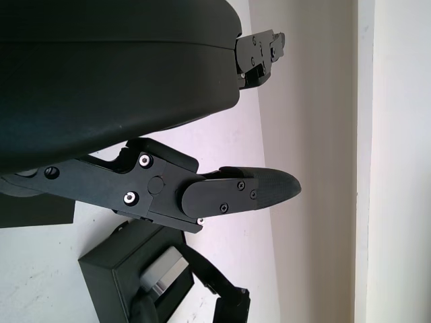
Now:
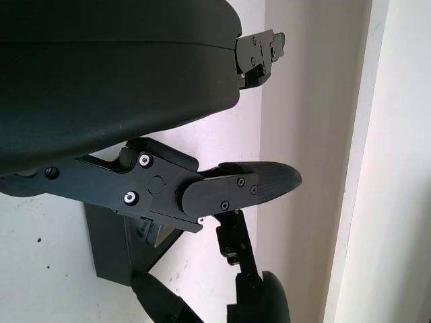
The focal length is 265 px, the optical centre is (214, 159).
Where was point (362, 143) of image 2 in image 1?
[368, 145]
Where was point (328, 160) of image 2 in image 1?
[336, 165]
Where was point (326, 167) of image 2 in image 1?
[335, 171]
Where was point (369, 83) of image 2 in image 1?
[366, 84]
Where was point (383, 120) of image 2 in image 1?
[387, 118]
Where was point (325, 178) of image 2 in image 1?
[336, 183]
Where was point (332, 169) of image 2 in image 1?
[341, 173]
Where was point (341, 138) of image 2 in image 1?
[345, 141]
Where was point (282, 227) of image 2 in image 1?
[299, 235]
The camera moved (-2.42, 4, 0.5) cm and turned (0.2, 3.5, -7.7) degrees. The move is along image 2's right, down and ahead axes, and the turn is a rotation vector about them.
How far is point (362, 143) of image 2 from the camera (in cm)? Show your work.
Match in image 1: (368, 145)
Lens distortion: small
With the camera's turn undone = (368, 145) rotated by (-0.2, -3.5, 7.7) degrees = (347, 165)
Parallax in y = 165 − 143 = 22 px
Pixels from centre = 165 − 159 = 6 px
Depth = (focal length × move down − pixels from centre × move ahead) ÷ parallax = (265 × 4 − 6 × 0.5) ÷ 22 = (1060 − 3) ÷ 22 = 1057 ÷ 22 = 48.0 cm
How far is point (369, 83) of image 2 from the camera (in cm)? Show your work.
Match in image 1: (366, 84)
Lens distortion: small
With the camera's turn undone = (366, 84) rotated by (-0.2, -3.5, 7.7) degrees = (353, 107)
Parallax in y = 107 − 83 = 24 px
Pixels from centre = 107 − 159 = -52 px
Depth = (focal length × move down − pixels from centre × move ahead) ÷ parallax = (265 × 4 − (-52) × 0.5) ÷ 24 = (1060 − (-26)) ÷ 24 = 1086 ÷ 24 = 45.2 cm
